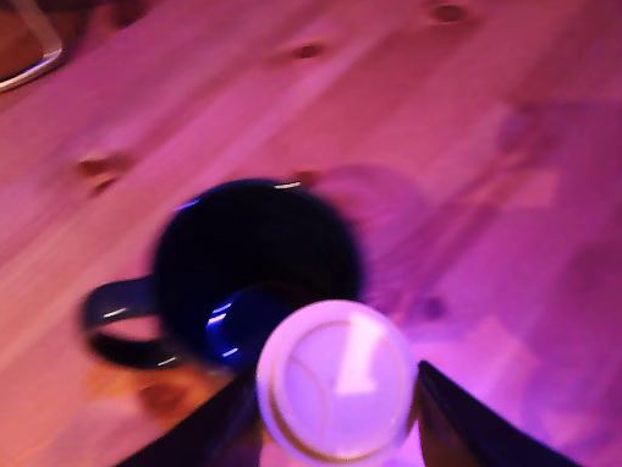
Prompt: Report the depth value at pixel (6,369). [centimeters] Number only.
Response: 27.8

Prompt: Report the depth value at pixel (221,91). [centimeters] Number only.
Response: 37.0

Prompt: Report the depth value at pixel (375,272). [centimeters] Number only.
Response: 30.8

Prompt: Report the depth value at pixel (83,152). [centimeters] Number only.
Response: 34.4

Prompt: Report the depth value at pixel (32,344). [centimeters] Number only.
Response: 28.5

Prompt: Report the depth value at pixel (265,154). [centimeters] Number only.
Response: 34.6

